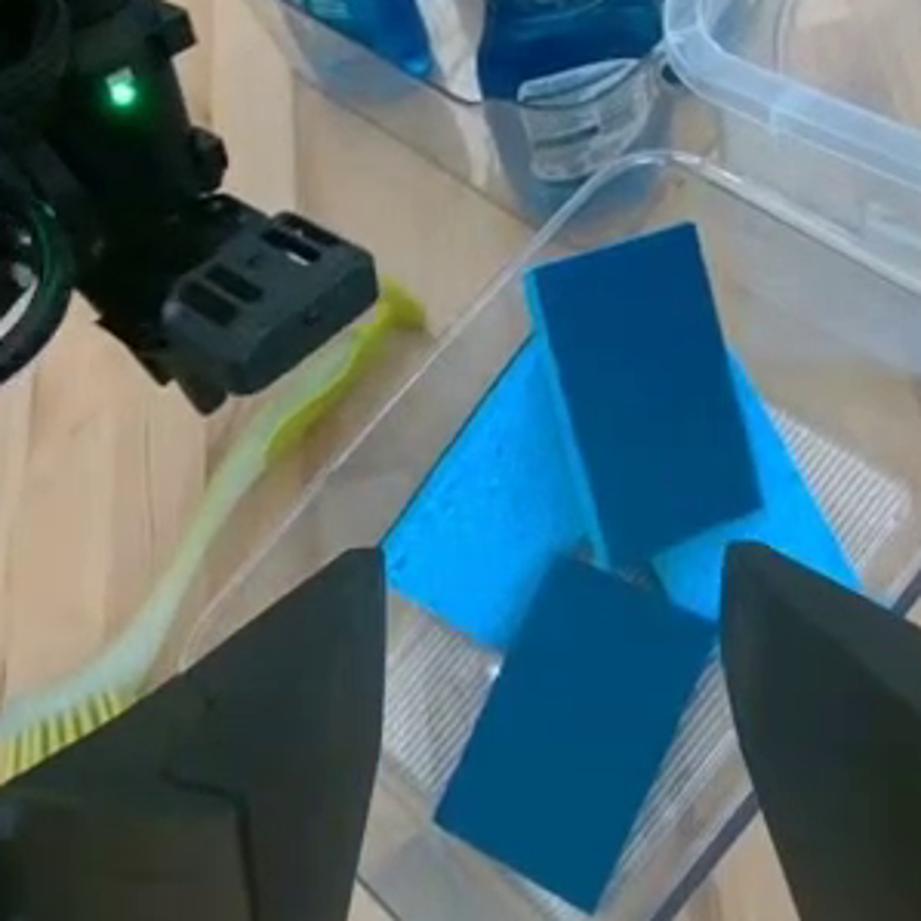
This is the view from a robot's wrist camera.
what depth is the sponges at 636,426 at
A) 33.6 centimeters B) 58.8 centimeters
A
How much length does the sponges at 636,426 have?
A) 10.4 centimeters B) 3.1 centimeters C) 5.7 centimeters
A
